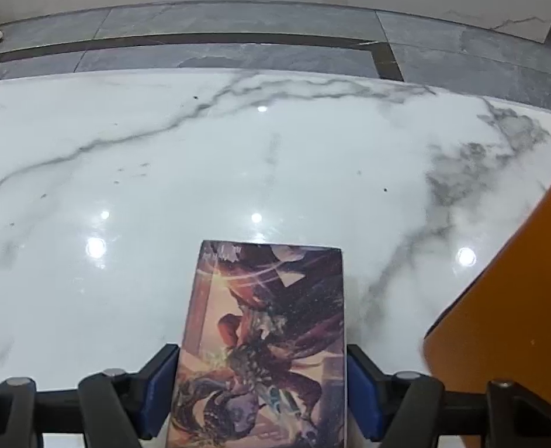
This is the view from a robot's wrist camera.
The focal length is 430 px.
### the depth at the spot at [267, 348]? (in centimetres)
12.3 cm

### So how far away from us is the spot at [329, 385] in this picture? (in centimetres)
11.6 cm

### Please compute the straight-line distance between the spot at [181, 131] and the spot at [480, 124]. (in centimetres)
19.1 cm

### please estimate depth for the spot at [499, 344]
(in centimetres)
12.2 cm

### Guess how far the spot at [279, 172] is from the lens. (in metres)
0.229 m

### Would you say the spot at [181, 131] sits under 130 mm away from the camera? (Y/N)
N

